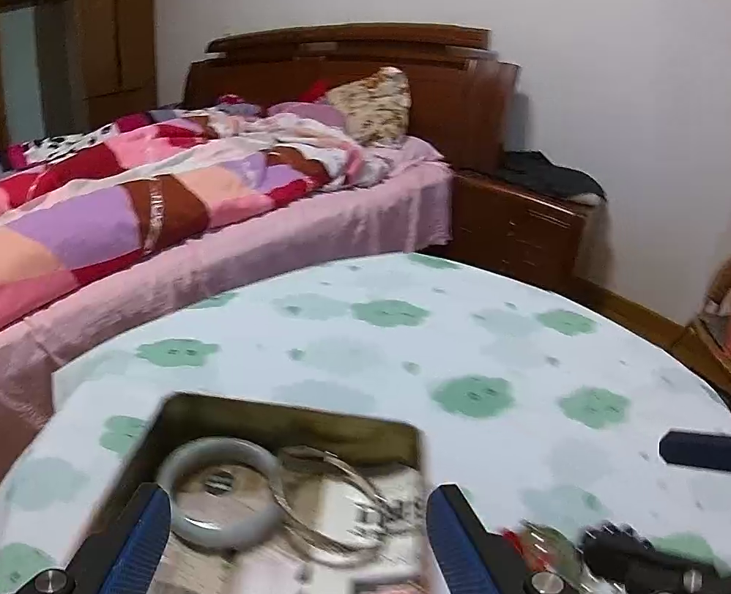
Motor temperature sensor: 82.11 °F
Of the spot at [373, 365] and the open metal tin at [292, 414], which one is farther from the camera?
the spot at [373, 365]
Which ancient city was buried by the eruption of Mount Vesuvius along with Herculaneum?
Pompeii was buried along with Herculaneum in AD 79.
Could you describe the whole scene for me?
This is a bedroom seen from just above a table covered with a white cloth printed with green cloud-like shapes. An open container holding a few ring-shaped items sits on the table between the gripper's fingers. Behind it is a wooden bed with rumpled, colorful bedding, next to a wooden nightstand with something dark on top.
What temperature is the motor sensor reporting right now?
The motor temperature sensor reads 82.11 °F.
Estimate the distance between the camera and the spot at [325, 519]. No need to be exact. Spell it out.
nine inches
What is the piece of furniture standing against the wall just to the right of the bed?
A wooden nightstand
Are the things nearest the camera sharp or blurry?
Rather blurry
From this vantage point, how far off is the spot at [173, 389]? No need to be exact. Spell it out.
eleven inches
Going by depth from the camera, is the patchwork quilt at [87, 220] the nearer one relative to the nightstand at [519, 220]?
yes
